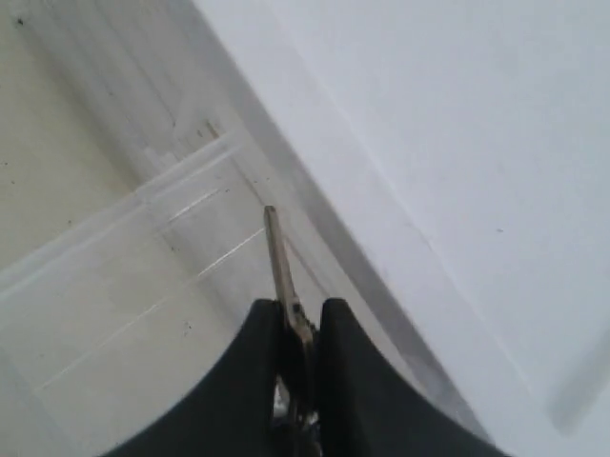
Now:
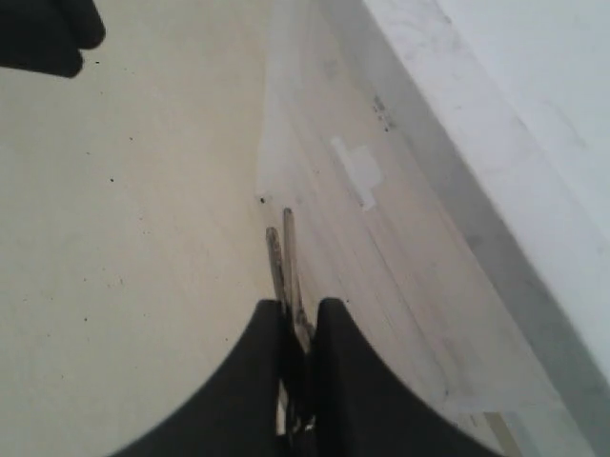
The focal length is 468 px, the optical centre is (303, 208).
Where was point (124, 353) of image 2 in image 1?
out of view
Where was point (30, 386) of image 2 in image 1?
out of view
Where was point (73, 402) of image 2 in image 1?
out of view
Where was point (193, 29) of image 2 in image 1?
out of view
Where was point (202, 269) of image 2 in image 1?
out of view
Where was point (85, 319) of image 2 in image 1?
out of view
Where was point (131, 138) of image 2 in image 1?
out of view
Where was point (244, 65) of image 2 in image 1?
out of view
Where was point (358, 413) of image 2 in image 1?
on the gripper
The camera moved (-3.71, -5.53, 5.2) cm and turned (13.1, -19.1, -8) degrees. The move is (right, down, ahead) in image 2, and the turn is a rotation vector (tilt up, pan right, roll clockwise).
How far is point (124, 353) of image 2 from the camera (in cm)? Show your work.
Same point in image 1: out of view, so can't triangulate
Depth ≈ 30.3 cm
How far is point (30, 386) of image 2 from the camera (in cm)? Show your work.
Same point in image 1: out of view, so can't triangulate
Depth ≈ 29.1 cm
